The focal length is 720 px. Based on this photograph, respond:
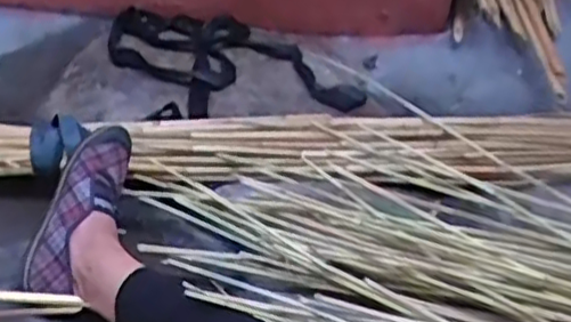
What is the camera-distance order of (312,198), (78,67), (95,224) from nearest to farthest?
(95,224), (312,198), (78,67)

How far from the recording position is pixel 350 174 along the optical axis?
96.5cm

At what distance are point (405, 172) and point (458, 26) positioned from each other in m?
0.60

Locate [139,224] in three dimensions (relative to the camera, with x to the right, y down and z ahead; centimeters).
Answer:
(-21.1, 9.1, 104.1)

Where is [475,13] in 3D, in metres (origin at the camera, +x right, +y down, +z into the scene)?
(0.375, -0.291, 1.444)

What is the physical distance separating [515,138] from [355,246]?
30.7cm

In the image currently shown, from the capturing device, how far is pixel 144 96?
1226 mm

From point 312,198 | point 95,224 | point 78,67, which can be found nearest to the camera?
point 95,224

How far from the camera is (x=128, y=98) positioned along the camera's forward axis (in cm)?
121.7

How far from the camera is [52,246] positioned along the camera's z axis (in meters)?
0.85

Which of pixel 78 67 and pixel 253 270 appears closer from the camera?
pixel 253 270

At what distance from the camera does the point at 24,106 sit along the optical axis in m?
1.23

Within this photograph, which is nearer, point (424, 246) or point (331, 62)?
point (424, 246)

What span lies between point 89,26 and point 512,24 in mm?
831

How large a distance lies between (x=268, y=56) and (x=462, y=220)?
55.7 centimetres

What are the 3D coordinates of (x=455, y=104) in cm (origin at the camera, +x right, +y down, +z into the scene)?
(30.7, -10.2, 132.1)

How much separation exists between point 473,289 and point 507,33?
684 millimetres

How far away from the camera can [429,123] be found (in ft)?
3.54

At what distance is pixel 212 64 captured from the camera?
131.3 centimetres

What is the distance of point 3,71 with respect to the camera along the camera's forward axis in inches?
49.99

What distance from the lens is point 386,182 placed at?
38.00 inches

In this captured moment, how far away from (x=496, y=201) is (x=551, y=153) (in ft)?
0.60

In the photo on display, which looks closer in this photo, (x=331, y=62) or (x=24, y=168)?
(x=24, y=168)
